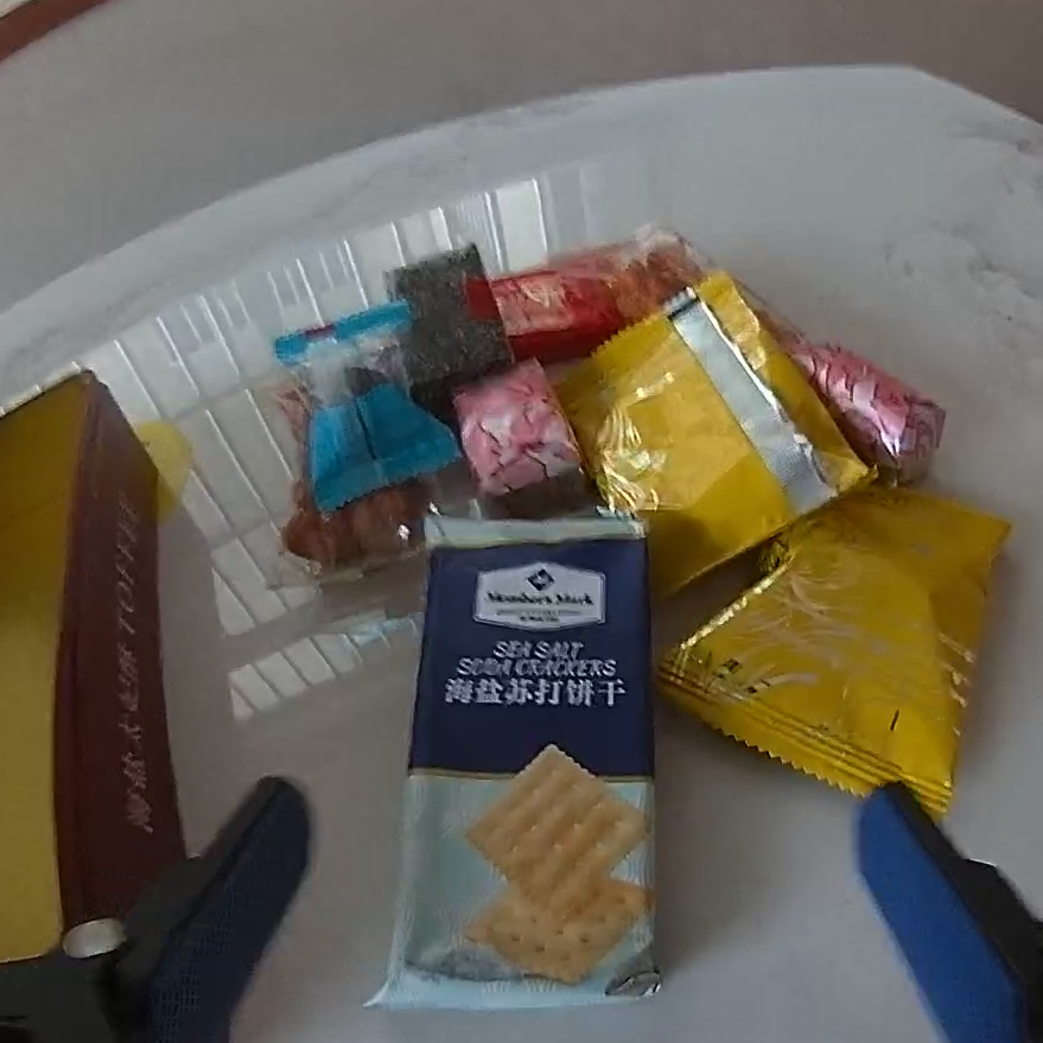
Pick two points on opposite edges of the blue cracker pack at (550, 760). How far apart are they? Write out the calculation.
Physical span: about 5.1 cm
Edges: (409, 763), (651, 759)
Span in the image = sqrt((651 - 409)^2 + (763 - 759)^2) = 242 px
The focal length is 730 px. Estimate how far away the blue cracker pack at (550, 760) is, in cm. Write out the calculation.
Distance from the camera = focal length * physical span / span in the image = 730 * 5.1 / 242 = 15.4 cm
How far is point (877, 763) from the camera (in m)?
0.150
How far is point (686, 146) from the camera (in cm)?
39.1
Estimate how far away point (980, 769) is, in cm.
15.5
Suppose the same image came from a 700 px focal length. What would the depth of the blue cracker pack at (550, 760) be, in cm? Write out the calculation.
Distance from the camera = focal length * physical span / span in the image = 700 * 5.1 / 242 = 14.8 cm
